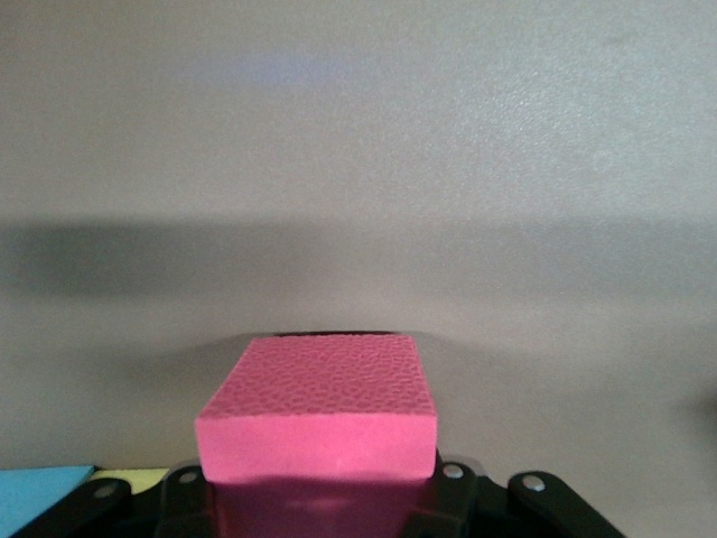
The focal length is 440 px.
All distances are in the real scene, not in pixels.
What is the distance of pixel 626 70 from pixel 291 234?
135 mm

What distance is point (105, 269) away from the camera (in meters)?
0.170

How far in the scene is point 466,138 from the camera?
0.522 feet

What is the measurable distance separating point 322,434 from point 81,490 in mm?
60

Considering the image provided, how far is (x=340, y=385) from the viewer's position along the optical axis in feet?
0.395

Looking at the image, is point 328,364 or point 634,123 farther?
point 634,123

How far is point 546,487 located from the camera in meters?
0.103

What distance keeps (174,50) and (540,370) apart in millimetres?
186

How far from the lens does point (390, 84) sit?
15.6 centimetres

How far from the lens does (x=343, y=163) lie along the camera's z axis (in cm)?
16.1

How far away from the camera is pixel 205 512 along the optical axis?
9.4 cm

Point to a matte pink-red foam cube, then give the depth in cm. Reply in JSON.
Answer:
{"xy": [319, 417], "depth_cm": 10.3}

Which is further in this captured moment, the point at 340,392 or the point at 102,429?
the point at 102,429

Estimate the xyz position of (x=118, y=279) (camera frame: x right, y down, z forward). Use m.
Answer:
(-0.096, 0.004, 0.171)

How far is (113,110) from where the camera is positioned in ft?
0.520

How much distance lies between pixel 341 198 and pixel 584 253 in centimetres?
9.6

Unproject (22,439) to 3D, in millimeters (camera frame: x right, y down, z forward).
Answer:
(-146, 73, 185)

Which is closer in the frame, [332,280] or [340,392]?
[340,392]
